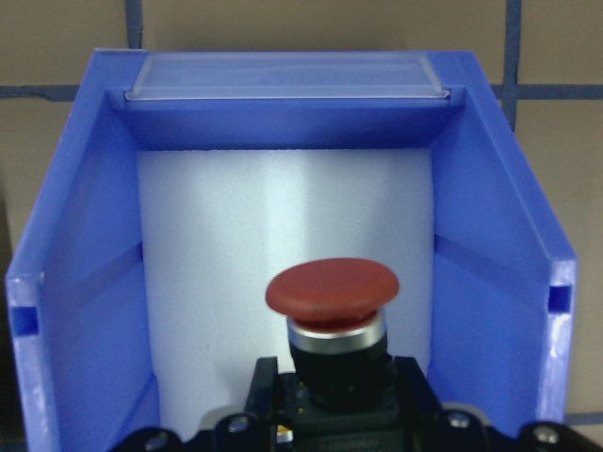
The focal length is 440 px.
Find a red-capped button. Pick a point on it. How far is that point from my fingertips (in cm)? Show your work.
Where the fingertips would meet: at (335, 383), depth: about 16.0 cm
Red-capped button: at (332, 288), depth: about 13.9 cm
Forward = object depth - fingertip depth = 13.9 - 16.0 = -2.1 cm
Right of the fingertips: about -0.3 cm
Down from the fingertips: about -3.8 cm
Distance = sqrt(forward^2 + right^2 + down^2) = sqrt((-2.1)^2 + (-0.3)^2 + (-3.8)^2) = 4.4 cm
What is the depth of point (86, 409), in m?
0.183
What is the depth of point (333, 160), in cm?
26.3
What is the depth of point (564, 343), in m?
0.171
